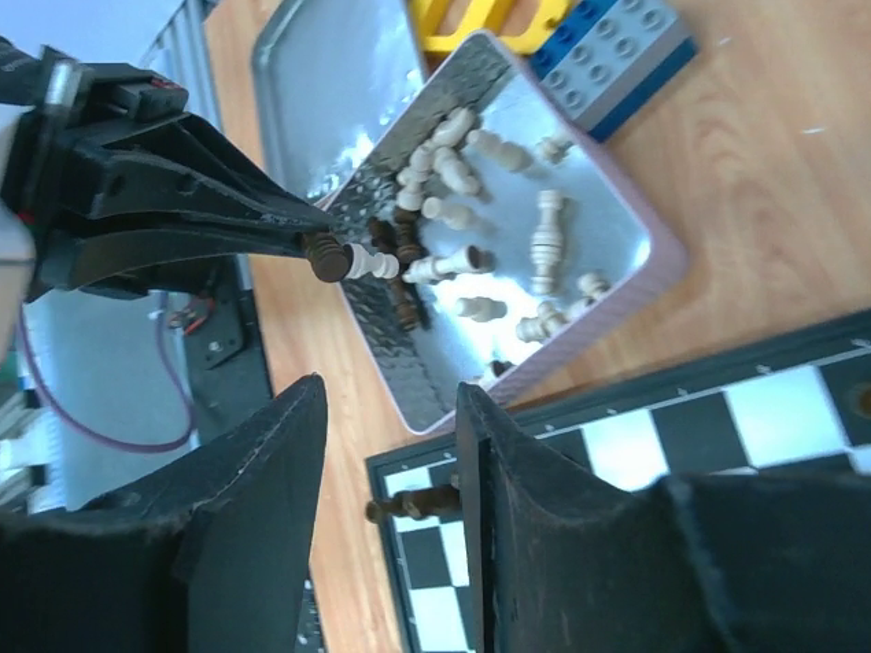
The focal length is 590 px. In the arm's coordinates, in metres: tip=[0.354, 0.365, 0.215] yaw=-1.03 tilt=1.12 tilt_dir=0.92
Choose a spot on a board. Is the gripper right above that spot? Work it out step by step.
Board: pixel (771, 406)
Spot straight below the gripper: (628, 389)
Error right in the picture ≈ 0.060 m
Error up in the picture ≈ -0.008 m
Picture right, in the arm's axes = (cos(yaw), sin(yaw)) = (cos(-1.03), sin(-1.03)) = (0.515, -0.857)
Picture up, in the arm's axes = (-sin(yaw), cos(yaw)) = (0.857, 0.515)
Move = error right × picture right + error up × picture up = 0.060 × (0.515, -0.857) + (-0.008) × (0.857, 0.515) = (0.024, -0.056) m
Target = tip + move = (0.354, 0.365) + (0.024, -0.056) = (0.378, 0.309) m
Distance to move = √(0.024² + (-0.056)²) = 0.061 m
Lined up (within 0.02 m)? 0.061 ≥ 0.02, so no
